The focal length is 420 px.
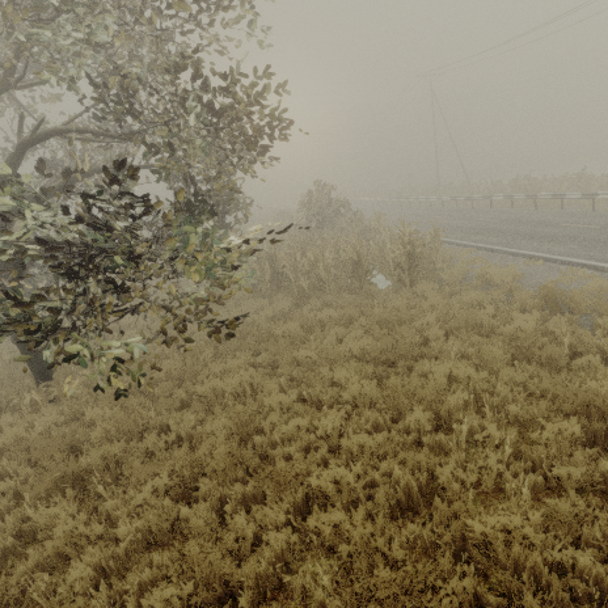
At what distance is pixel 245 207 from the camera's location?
13.9m

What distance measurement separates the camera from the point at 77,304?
6091 mm

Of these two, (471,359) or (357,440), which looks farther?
(471,359)

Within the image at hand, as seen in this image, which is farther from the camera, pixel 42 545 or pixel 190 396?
pixel 190 396

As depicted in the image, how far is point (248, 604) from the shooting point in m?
3.96

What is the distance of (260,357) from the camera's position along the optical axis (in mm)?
9505

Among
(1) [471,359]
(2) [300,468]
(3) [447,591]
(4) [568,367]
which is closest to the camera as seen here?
(3) [447,591]

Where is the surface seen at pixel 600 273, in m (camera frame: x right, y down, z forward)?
(8.01, -0.83, 10.51)

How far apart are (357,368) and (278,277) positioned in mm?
8347

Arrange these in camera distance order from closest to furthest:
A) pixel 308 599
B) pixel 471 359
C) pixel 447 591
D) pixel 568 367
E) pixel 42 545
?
pixel 447 591 → pixel 308 599 → pixel 42 545 → pixel 568 367 → pixel 471 359

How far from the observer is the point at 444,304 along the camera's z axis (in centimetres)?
936

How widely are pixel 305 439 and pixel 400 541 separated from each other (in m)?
2.15

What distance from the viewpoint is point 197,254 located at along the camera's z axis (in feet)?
18.3

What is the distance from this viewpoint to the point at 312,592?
4038 mm

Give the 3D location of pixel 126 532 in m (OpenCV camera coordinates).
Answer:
(-2.07, 2.72, 5.22)

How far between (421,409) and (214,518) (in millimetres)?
3088

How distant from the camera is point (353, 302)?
465 inches

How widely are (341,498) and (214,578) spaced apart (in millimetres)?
1547

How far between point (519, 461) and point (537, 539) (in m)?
1.18

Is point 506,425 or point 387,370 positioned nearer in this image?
point 506,425

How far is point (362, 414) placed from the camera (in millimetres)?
6432

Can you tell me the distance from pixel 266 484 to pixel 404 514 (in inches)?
65.2
